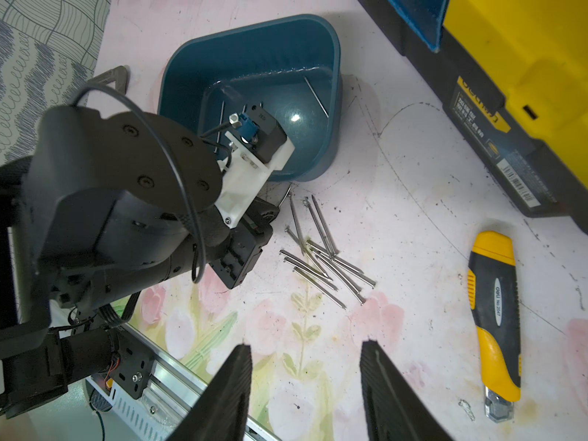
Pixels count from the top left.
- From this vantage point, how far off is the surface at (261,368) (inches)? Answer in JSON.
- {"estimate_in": 13}
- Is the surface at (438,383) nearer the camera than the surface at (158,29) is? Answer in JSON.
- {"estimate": true}
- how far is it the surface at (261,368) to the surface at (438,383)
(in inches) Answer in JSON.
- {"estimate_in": 8}
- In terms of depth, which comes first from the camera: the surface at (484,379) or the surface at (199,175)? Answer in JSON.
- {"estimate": "surface at (199,175)"}
